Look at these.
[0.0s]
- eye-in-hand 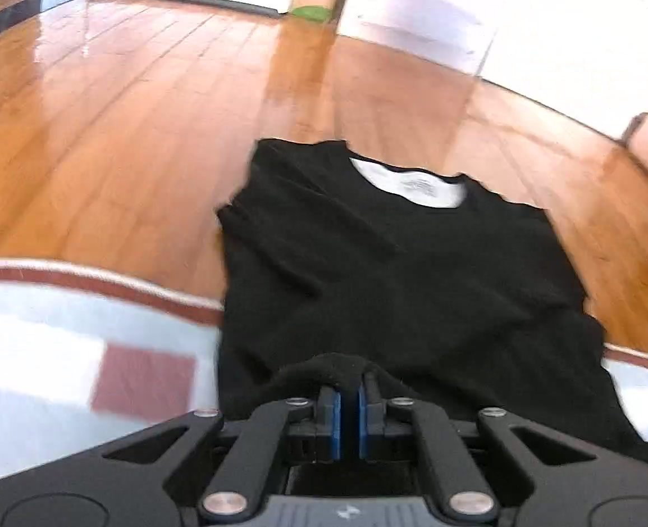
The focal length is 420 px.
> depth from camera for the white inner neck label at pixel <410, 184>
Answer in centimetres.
50.1 centimetres
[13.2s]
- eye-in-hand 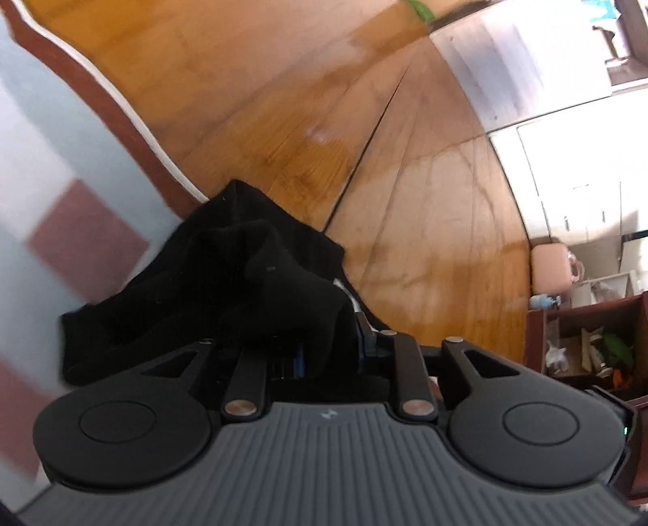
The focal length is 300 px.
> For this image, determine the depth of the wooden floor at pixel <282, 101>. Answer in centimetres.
26.6 centimetres
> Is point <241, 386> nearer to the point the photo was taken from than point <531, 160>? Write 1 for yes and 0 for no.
1
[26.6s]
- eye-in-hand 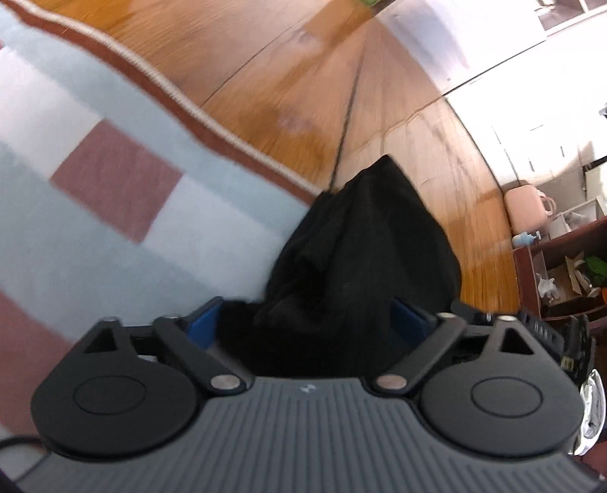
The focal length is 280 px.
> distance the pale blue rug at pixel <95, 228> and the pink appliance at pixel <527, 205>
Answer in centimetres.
169.1 centimetres
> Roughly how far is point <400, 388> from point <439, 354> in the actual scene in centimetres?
1.7 centimetres
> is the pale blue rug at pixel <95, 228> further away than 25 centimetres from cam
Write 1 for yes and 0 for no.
0
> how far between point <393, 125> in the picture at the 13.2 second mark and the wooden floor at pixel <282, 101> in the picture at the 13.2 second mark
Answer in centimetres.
21.0 centimetres
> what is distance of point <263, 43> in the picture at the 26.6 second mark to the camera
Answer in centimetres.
26.6 centimetres
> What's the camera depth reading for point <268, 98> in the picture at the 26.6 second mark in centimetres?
24.0 centimetres
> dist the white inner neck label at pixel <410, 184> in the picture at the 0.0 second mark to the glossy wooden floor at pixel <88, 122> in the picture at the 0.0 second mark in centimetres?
41.0 centimetres
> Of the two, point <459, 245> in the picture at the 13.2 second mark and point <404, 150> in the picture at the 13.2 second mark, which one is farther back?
point <459, 245> in the picture at the 13.2 second mark
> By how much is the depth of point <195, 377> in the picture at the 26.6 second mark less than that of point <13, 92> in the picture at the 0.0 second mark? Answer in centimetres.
40.9 centimetres
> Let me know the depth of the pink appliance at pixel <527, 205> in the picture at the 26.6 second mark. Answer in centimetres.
117.4 centimetres
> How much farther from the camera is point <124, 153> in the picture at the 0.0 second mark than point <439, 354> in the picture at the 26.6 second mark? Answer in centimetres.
34.9 centimetres
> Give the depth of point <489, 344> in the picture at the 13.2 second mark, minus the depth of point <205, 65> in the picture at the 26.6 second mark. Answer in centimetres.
38.7 centimetres
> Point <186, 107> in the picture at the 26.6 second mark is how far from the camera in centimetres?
17.8 centimetres
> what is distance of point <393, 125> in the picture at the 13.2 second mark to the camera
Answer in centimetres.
41.4 centimetres
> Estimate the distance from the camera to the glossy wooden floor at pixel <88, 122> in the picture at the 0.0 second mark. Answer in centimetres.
44.6 centimetres
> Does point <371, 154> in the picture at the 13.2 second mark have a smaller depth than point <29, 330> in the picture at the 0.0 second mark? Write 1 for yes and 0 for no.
0
